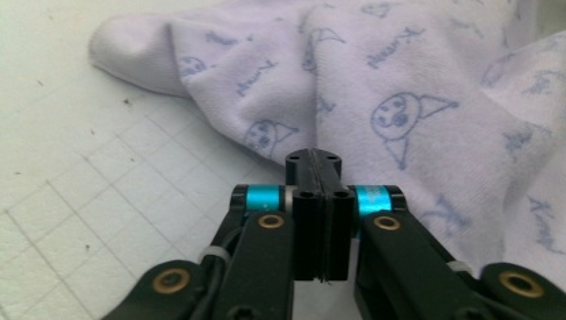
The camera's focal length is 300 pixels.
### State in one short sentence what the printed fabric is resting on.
The printed fabric is resting on a white surface marked with grid lines.

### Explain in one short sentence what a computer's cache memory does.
Cache memory keeps frequently used data close to the processor so it can be accessed quickly.

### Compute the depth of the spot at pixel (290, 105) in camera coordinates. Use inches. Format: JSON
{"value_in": 5.7}

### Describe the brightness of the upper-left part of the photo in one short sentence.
The upper-left part is bright and looks washed out.

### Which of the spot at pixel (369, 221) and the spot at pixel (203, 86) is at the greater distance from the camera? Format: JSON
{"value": "spot at pixel (203, 86)"}

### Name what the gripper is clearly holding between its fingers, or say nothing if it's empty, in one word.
Nothing

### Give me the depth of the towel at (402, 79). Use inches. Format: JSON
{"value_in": 5.3}

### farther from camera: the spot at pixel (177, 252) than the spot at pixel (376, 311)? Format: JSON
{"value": true}

